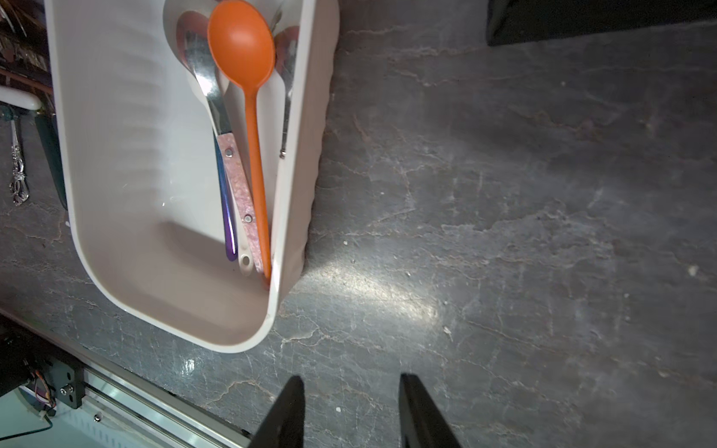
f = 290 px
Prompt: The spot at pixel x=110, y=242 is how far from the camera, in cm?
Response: 21.6 centimetres

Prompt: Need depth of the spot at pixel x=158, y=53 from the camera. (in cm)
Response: 21.6 centimetres

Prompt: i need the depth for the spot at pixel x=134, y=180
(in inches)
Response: 8.9 inches

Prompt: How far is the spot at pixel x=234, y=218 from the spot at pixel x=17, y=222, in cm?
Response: 30.3 centimetres

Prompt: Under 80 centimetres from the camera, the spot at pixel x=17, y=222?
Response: yes

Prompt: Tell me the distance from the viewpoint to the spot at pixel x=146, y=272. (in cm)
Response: 22.4 centimetres

